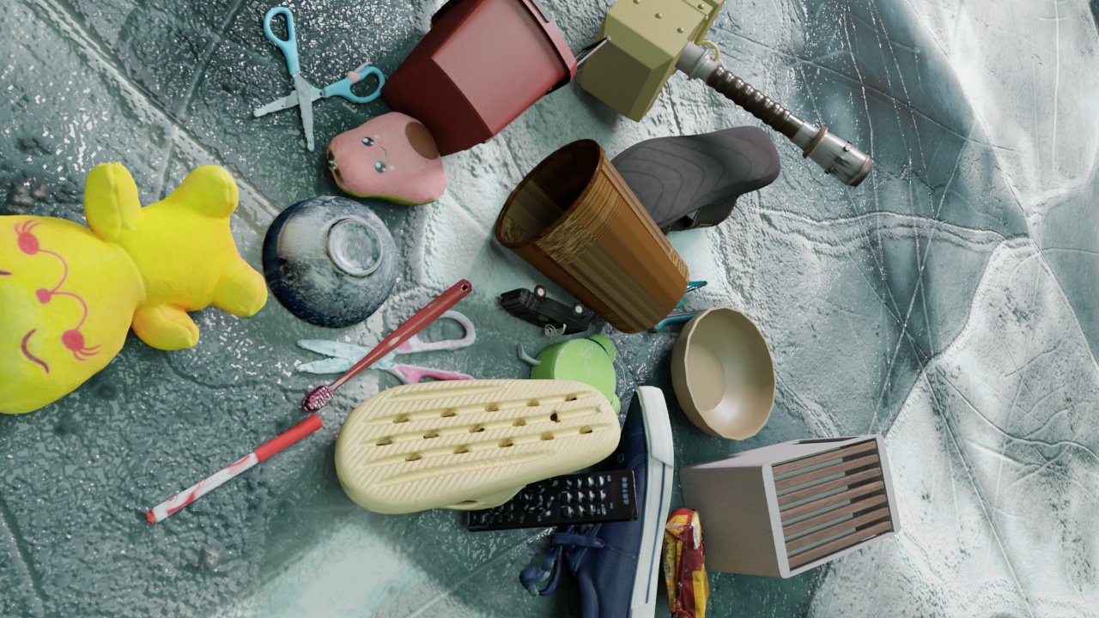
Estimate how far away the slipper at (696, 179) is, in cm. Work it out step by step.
Edges: (622, 178), (779, 155)
True size across the line of sight ≈ 18.5 cm
Apparent size = √((779 − 622)² + (178 − 155)²) = 159 px
Focal length ≈ 790 px
Distance = focal length × true size / apparent size = 790 × 18.5 / 159 = 91.9 cm
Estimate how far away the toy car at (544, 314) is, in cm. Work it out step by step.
Edges: (505, 292), (586, 330)
True size across the line of sight ≈ 8.9 cm
Apparent size = √((586 − 505)² + (330 − 292)²) = 89 px
Distance = focal length × true size / apparent size = 790 × 8.9 / 89 = 79.0 cm
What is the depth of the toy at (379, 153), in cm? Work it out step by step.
Edges: (326, 158), (441, 158)
True size across the line of sight ≈ 10.3 cm
Apparent size = 441 − 326 = 115 px
Distance = focal length × true size / apparent size = 790 × 10.3 / 115 = 70.8 cm
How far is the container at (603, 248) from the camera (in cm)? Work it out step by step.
Edges: (528, 172), (670, 313)
True size across the line of sight ≈ 20.1 cm
Apparent size = √((670 − 528)² + (313 − 172)²) = 200 px
Distance = focal length × true size / apparent size = 790 × 20.1 / 200 = 79.4 cm
